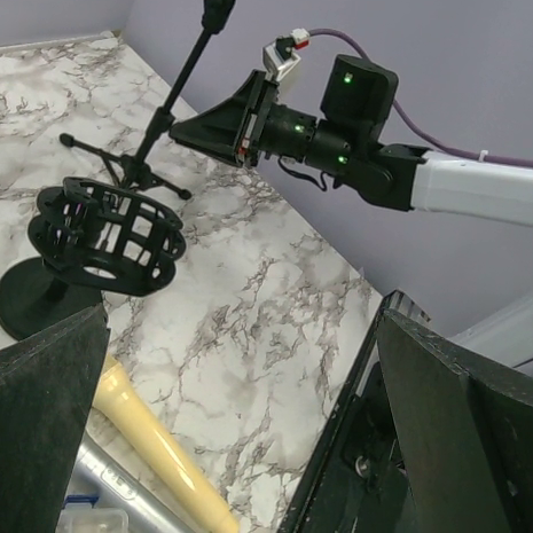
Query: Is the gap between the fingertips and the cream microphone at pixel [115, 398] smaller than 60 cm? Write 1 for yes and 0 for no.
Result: 1
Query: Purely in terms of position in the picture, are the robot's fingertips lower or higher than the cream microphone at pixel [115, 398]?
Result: higher
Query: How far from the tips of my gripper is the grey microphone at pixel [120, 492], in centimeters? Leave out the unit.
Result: 33
